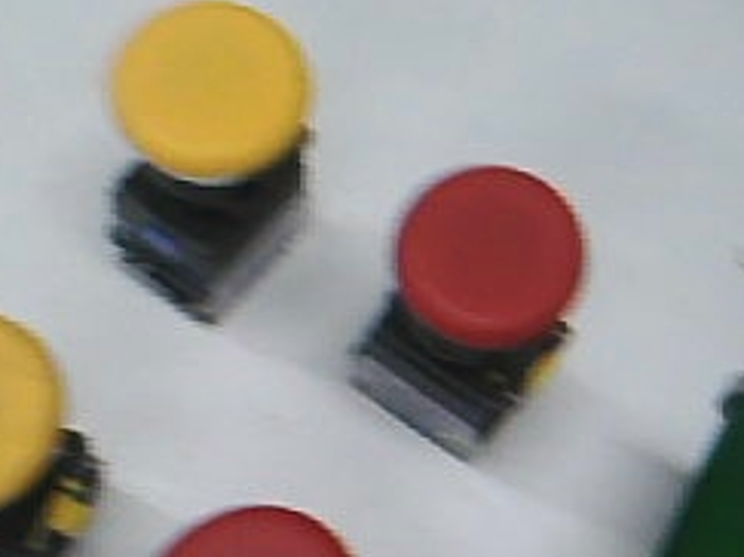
Before I do anything, I need to know how wide the red button at x=488, y=246 is.
a) 35mm b) 54mm
a
Width across the yellow button at x=209, y=90, please.
a) 36mm b) 69mm c) 134mm
a
Compute the norm of the vector from the yellow button at x=209, y=90 to the red button at x=488, y=246.
a) 31mm b) 16mm c) 60mm
c
